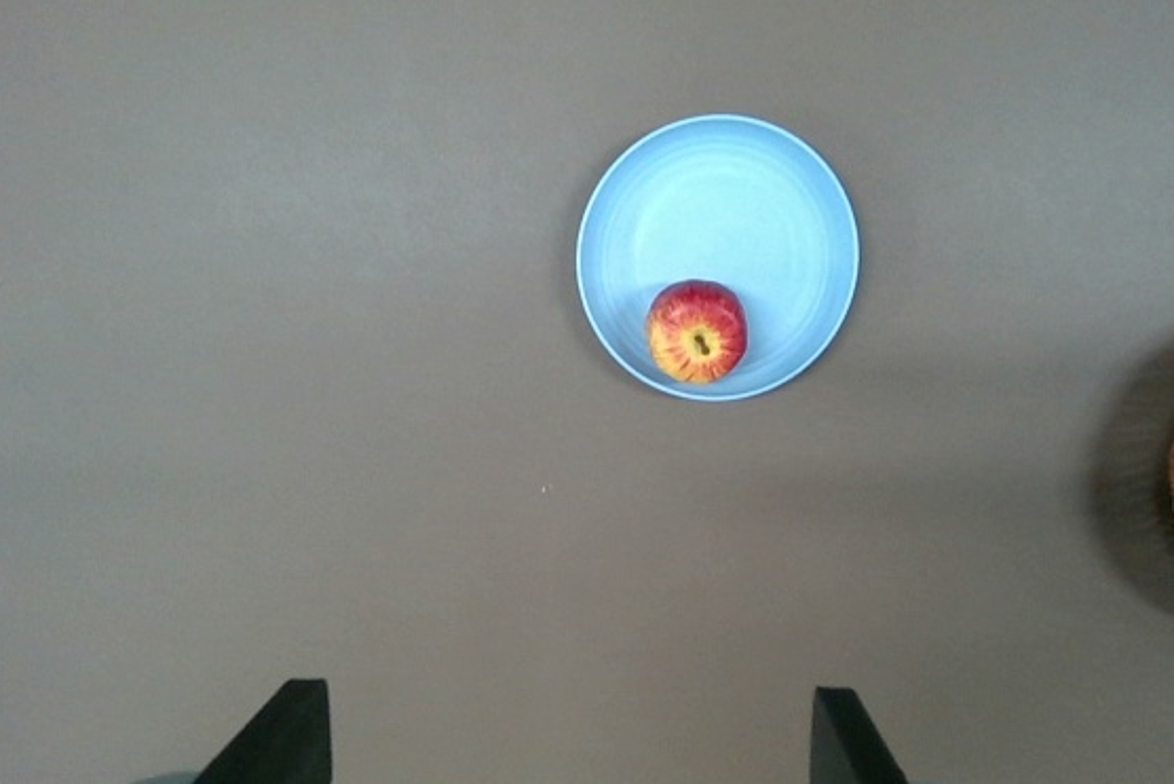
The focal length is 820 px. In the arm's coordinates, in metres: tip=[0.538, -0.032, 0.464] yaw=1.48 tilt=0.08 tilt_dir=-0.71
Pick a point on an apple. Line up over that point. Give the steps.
Apple: at (693, 326)
Where the gripper would land: (637, 414)
Gap right in the image: about 0.040 m
Gap up in the image: about 0.068 m
Image right, in the arm's axes = (cos(yaw), sin(yaw)) = (cos(1.48), sin(1.48)) = (0.091, 0.996)
Image up, in the arm's axes = (-sin(yaw), cos(yaw)) = (-0.996, 0.091)
Move = gap right * image right + gap up * image up = 0.040 * (0.091, 0.996) + 0.068 * (-0.996, 0.091) = (-0.064, 0.046) m
New position = tip + move = (0.538, -0.032) + (-0.064, 0.046) = (0.474, 0.014) m
Length of the move = sqrt((-0.064)^2 + 0.046^2) = 0.079 m
Already lined up (within 0.02 m)? 0.079 >= 0.02, so no
